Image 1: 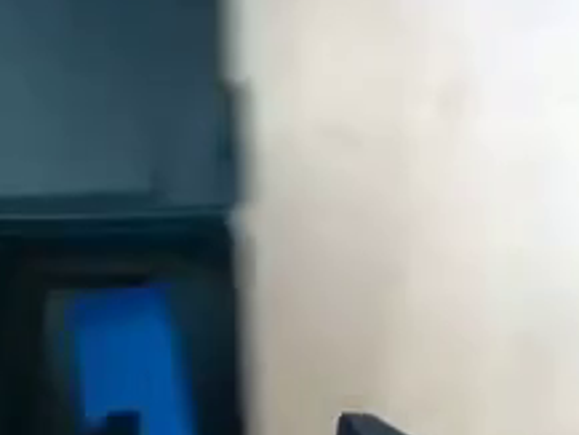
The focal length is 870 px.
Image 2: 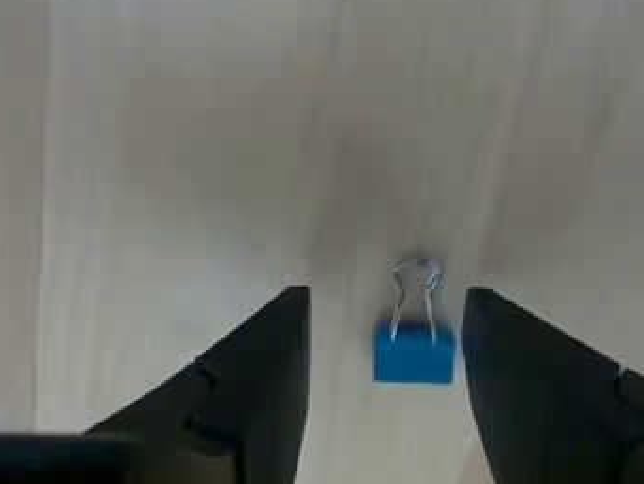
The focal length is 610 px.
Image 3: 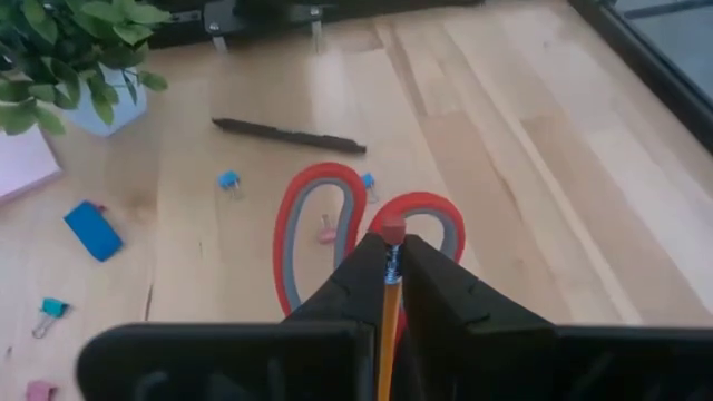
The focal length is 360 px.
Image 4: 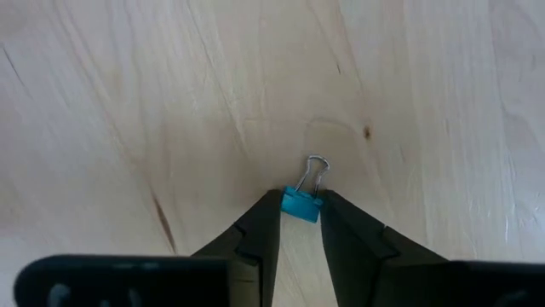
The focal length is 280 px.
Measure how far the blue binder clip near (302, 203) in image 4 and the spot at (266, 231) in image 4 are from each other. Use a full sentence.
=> distance from the blue binder clip near (302, 203) in image 4 to the spot at (266, 231) in image 4 is roughly 3.6 cm
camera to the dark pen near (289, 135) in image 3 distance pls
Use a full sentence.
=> The range from the camera to the dark pen near (289, 135) in image 3 is 32.7 cm.
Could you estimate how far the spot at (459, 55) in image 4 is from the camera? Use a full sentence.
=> The distance from the camera to the spot at (459, 55) in image 4 is 9.9 cm.
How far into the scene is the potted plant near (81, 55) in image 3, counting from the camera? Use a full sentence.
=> The camera is separated from the potted plant near (81, 55) in image 3 by 26.1 cm.
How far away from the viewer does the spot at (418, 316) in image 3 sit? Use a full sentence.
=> The camera sees the spot at (418, 316) in image 3 at a depth of 8.3 cm.
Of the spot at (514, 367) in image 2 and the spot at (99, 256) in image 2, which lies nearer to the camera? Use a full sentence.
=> For the spot at (514, 367) in image 2 versus the spot at (99, 256) in image 2, closer to the camera is the spot at (514, 367) in image 2.
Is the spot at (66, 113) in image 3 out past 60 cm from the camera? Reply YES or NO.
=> NO.
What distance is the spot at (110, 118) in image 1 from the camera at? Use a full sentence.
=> The spot at (110, 118) in image 1 is at a depth of 18.1 cm.
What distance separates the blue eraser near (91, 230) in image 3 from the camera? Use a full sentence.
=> From the lens, the blue eraser near (91, 230) in image 3 is about 27.5 cm away.
